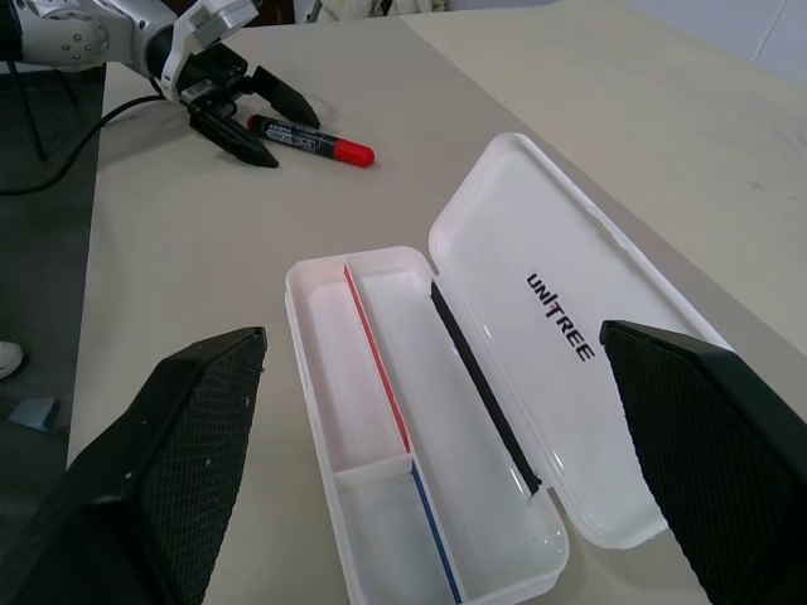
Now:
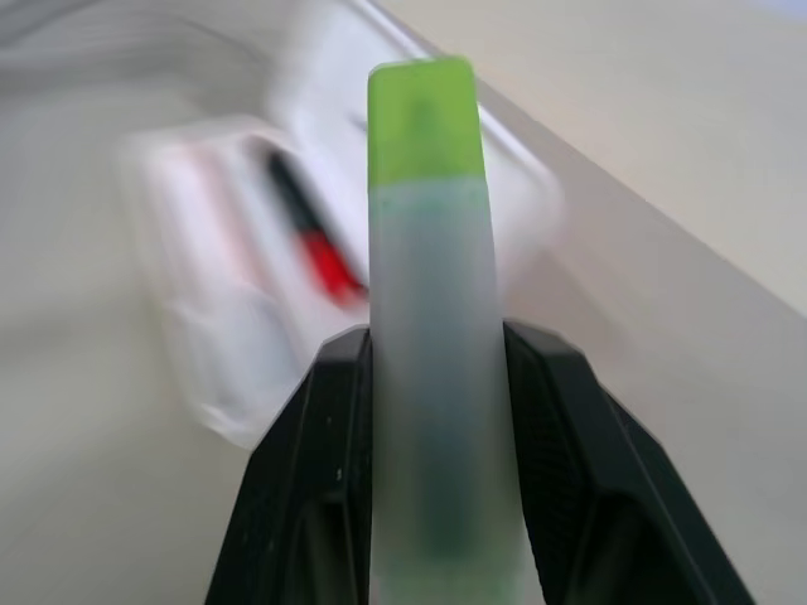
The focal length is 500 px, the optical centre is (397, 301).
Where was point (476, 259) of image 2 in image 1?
moved
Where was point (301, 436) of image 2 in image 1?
on the gripper
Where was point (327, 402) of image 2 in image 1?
on the gripper
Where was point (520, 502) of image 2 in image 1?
on the gripper
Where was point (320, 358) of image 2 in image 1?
on the gripper
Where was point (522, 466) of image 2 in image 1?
on the gripper
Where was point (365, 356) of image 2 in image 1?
on the gripper
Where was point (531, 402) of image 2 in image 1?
on the gripper
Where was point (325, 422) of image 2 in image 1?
on the gripper
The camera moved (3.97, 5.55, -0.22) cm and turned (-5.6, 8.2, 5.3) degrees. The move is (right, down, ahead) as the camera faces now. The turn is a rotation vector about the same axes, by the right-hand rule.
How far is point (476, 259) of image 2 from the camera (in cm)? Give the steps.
Same point in image 1: it moved, so can't triangulate
Depth ≈ 9.0 cm
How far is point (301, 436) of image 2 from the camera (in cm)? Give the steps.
Same point in image 1: it moves with the camera, so can't triangulate
Depth ≈ 6.3 cm
